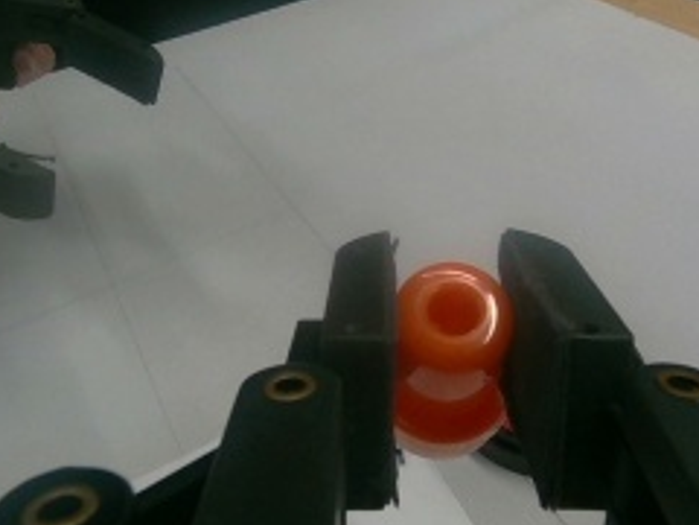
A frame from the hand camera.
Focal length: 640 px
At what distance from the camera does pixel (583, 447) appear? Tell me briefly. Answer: Roughly 74mm.
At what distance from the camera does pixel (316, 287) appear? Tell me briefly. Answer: Roughly 278mm.
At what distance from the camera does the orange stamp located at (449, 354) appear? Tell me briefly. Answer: Roughly 89mm.
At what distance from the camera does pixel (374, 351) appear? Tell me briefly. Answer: Roughly 75mm.
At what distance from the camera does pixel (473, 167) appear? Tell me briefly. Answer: Roughly 326mm.
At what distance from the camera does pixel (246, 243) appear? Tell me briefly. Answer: Roughly 305mm.
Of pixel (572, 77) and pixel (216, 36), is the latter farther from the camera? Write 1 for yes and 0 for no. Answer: 1
